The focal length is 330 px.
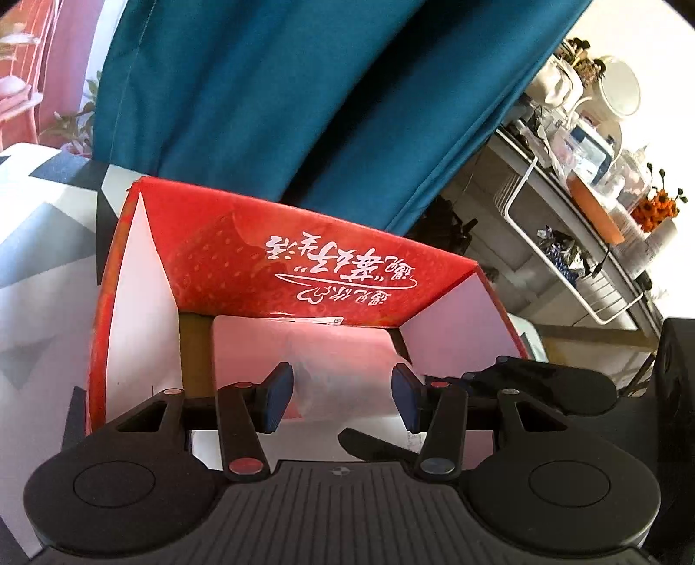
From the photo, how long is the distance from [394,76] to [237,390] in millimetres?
322

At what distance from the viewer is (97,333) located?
92 millimetres

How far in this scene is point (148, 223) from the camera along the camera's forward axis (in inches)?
6.42

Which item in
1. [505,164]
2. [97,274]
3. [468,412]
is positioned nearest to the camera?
[468,412]

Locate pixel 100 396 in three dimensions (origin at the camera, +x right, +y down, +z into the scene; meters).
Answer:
(-0.079, 0.034, 0.082)

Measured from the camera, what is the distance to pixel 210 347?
0.751 feet

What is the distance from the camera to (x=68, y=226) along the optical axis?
22.4cm

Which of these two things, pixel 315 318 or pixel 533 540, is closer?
pixel 533 540

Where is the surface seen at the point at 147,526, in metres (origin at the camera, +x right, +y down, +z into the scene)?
(-0.033, 0.040, 0.037)

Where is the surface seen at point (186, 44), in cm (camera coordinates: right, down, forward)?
(-13.7, -22.1, 19.9)

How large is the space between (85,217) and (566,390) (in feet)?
1.34

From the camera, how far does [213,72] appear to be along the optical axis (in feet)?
0.76

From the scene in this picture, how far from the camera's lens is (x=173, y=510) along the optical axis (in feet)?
0.14

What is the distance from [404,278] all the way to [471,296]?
75 mm

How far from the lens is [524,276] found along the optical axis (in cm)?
104.1

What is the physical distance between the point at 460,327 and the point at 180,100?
360 mm

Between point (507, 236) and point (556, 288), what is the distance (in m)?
0.28

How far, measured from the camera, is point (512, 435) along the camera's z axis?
6.6cm

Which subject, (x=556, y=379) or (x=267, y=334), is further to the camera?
(x=267, y=334)

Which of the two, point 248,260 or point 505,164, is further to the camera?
point 505,164

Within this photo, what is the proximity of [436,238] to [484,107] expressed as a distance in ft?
1.65

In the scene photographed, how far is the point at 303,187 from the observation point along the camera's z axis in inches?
15.02

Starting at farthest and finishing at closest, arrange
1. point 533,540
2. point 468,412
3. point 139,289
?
1. point 139,289
2. point 468,412
3. point 533,540
